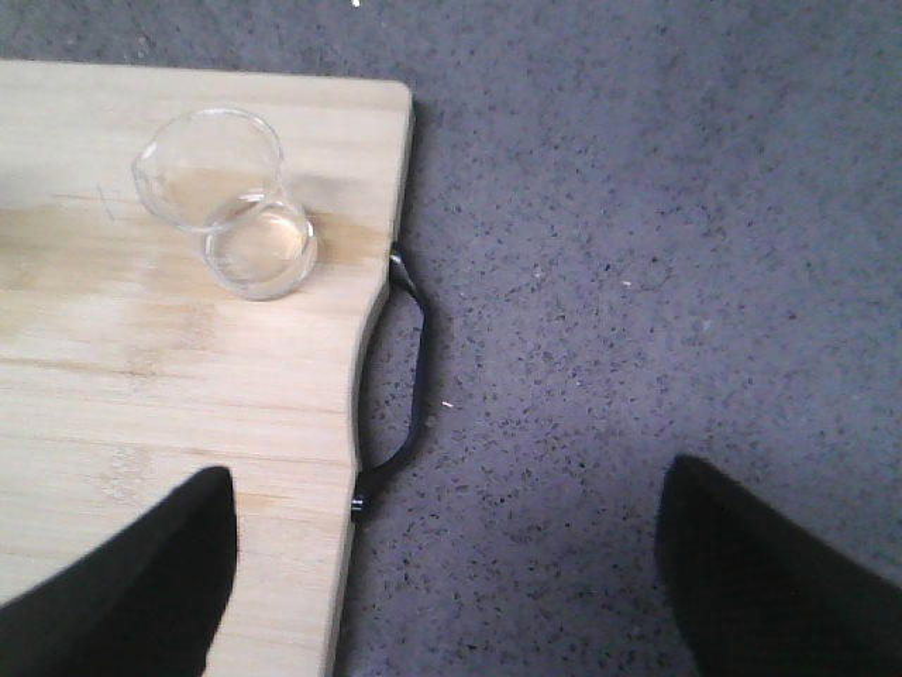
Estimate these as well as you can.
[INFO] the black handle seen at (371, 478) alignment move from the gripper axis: 0.03m left; 0.07m down
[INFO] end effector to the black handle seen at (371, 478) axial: 0.12m
